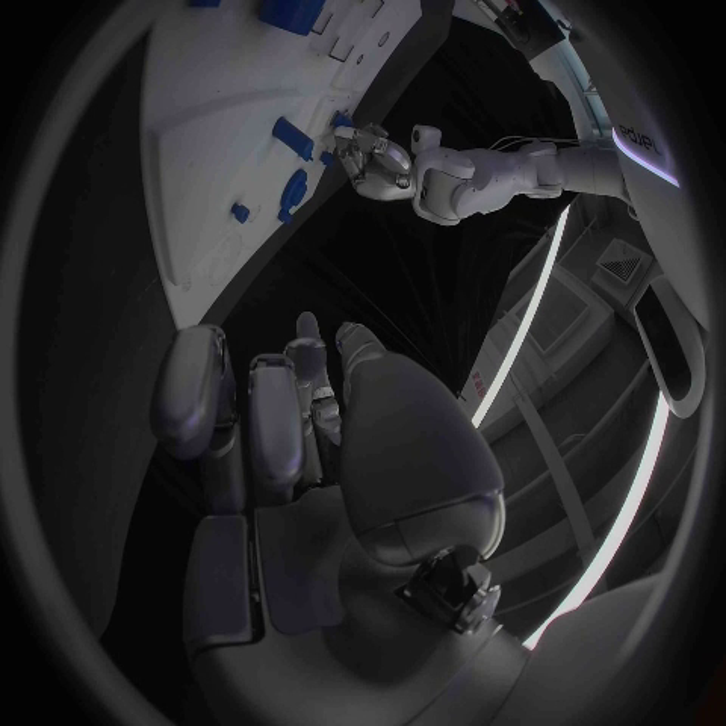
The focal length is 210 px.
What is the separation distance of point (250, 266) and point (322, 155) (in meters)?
0.21

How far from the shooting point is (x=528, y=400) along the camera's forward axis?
4.975 feet

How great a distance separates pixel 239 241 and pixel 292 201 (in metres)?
0.11

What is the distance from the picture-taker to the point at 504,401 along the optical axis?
165.2cm

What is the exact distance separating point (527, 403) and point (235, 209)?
2.24m

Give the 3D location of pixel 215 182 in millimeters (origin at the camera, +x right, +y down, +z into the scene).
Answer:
(-103, -105, 106)

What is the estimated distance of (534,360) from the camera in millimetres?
1642

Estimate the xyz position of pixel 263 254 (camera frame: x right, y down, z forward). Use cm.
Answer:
(-18.2, -16.8, 35.6)

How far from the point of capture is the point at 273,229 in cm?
31.5

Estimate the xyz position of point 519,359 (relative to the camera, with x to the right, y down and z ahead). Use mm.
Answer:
(1673, -24, 1715)

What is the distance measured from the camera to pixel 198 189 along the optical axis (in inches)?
3.72

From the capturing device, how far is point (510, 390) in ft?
5.31

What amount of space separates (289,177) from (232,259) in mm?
130

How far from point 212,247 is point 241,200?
1.79 inches

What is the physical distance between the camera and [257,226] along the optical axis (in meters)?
0.25

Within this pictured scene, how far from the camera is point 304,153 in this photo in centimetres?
13.5

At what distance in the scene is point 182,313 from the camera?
0.17m
